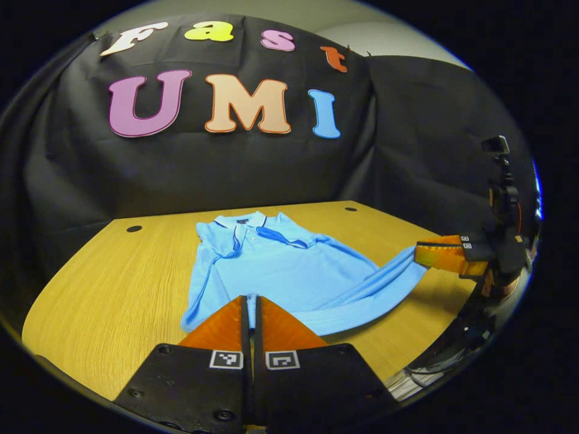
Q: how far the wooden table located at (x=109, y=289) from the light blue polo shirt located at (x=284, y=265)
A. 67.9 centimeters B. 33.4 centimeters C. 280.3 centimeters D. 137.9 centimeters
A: B
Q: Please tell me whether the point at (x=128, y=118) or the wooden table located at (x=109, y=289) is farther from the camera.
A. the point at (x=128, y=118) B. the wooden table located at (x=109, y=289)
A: A
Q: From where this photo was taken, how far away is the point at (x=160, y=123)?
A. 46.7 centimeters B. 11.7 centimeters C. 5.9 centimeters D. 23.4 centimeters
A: A
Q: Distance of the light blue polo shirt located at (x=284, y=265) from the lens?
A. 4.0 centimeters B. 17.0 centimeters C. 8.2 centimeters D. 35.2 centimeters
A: D
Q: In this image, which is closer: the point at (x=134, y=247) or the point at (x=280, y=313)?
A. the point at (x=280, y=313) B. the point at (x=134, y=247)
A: A
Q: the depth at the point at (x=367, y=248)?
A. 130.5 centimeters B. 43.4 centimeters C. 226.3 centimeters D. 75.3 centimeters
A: B
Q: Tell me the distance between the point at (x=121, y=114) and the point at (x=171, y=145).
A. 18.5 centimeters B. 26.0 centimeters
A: B
